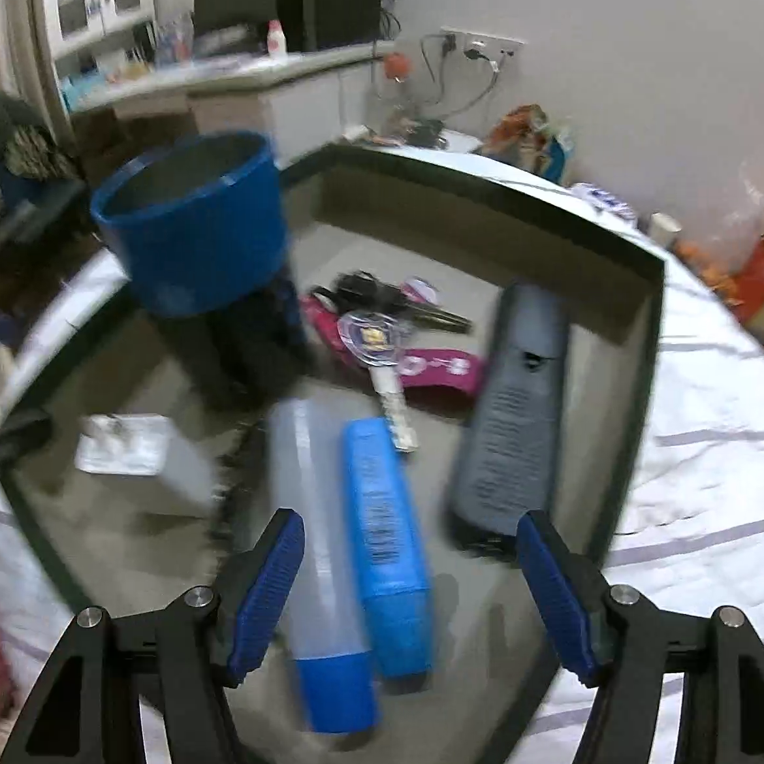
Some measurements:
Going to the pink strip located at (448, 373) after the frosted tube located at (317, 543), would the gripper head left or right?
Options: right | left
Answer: right
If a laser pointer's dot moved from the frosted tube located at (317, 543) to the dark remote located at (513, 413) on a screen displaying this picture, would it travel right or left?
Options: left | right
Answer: right
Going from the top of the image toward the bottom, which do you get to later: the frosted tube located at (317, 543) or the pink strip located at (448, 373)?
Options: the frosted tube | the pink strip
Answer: the frosted tube
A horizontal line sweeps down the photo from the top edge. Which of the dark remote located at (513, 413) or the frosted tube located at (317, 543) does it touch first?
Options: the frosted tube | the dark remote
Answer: the dark remote
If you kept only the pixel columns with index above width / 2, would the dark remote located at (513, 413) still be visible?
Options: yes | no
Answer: yes
